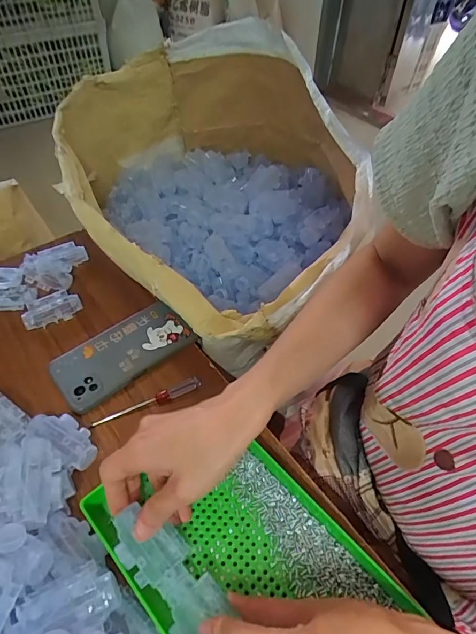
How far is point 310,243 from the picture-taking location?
0.591 m

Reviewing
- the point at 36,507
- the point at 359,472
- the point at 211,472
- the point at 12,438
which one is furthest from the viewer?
the point at 359,472

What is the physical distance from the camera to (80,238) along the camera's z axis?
59.3 centimetres

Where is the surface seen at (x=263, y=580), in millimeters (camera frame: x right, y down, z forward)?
(21, 213, 334)

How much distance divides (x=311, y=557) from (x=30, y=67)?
2.256 metres

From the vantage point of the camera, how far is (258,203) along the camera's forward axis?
0.612m

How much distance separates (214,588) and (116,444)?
173 mm

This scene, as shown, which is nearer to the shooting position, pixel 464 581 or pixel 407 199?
pixel 407 199

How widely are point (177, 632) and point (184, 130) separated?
2.289ft

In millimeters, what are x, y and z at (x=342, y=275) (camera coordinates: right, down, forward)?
(101, -41, 398)

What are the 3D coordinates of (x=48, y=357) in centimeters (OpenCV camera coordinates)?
(-22.0, 4.7, 48.0)

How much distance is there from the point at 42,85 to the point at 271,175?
73.78 inches

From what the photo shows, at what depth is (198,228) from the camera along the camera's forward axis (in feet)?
2.120

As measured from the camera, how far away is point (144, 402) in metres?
0.442

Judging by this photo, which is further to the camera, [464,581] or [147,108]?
[147,108]

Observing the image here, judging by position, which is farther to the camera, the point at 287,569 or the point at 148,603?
the point at 287,569

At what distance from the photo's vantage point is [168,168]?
2.362 feet

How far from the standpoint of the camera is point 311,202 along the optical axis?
2.241ft

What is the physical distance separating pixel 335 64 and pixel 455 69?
221.1 cm

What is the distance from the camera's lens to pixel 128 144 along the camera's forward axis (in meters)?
0.722

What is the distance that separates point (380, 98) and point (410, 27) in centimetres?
31.6

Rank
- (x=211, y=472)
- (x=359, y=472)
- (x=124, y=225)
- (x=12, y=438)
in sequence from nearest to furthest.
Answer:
(x=211, y=472) → (x=12, y=438) → (x=359, y=472) → (x=124, y=225)

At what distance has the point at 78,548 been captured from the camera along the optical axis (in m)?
0.337
